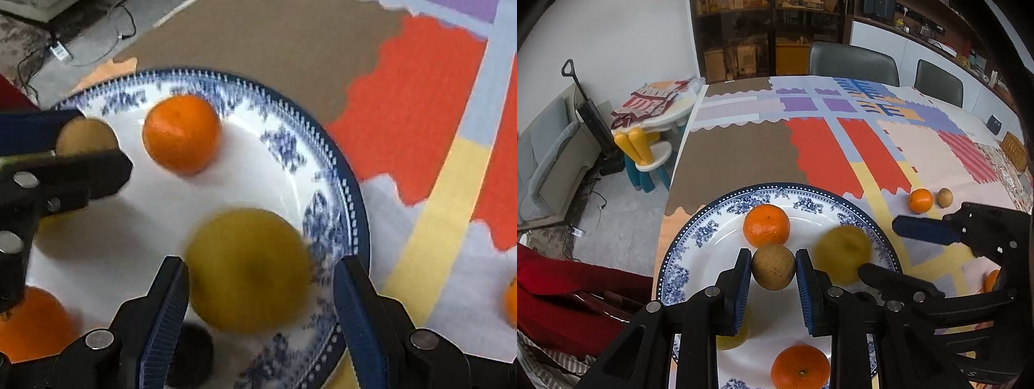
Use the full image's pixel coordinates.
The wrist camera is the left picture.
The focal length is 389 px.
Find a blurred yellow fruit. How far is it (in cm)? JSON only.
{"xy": [249, 270], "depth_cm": 12.3}
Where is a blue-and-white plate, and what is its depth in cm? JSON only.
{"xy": [338, 194], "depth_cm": 17.5}
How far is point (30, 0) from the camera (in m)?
1.368
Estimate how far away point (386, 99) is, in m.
0.227
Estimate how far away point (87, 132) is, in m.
0.135
